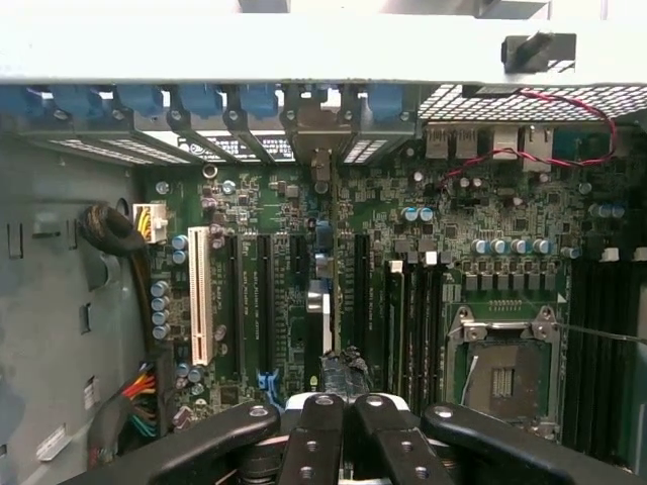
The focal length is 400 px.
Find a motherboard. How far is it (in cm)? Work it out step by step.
Location: (411, 273)
Edge pixels: (153, 272), (571, 285)
Apparent span = √((571 - 153)² + (285 - 272)²) = 418 px
Physical span ≈ 27.2 cm
Depth = focal length · physical span / apparent span = 400 · 27.2 / 418 = 26.0 cm
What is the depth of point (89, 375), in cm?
19.9
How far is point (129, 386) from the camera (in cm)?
21.8
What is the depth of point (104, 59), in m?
0.10
